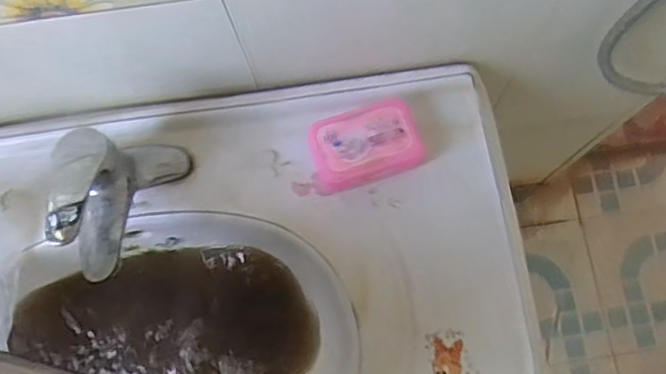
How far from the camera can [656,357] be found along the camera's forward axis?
120.2 centimetres

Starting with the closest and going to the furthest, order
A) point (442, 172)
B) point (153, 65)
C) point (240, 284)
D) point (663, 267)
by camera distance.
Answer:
point (153, 65) < point (442, 172) < point (240, 284) < point (663, 267)

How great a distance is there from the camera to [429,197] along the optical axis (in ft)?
1.942

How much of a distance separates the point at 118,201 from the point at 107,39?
0.479ft

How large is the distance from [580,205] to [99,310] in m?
1.059

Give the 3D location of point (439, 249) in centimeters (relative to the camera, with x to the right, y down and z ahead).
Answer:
(10.8, 6.4, 57.7)

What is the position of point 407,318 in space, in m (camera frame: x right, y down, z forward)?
(0.075, 0.131, 0.567)

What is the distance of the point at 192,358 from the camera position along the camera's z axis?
2.081ft

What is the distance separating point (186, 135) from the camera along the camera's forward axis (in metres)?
0.610

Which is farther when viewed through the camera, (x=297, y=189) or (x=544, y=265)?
(x=544, y=265)

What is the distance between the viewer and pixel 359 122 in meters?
0.574

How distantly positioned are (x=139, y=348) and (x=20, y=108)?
0.283m

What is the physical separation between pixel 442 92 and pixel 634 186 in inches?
35.45

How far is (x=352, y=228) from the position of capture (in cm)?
58.9

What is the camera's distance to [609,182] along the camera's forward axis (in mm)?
1307

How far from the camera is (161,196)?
1.982 ft

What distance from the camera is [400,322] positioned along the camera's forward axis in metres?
0.567

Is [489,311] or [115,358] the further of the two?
[115,358]

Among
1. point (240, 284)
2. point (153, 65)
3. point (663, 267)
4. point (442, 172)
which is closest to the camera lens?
point (153, 65)

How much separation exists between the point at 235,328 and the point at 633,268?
1009mm

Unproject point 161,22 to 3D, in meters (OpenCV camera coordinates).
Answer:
(-0.151, -0.145, 0.511)

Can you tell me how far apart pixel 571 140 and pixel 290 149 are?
65.4 centimetres

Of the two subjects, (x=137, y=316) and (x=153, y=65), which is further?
(x=137, y=316)
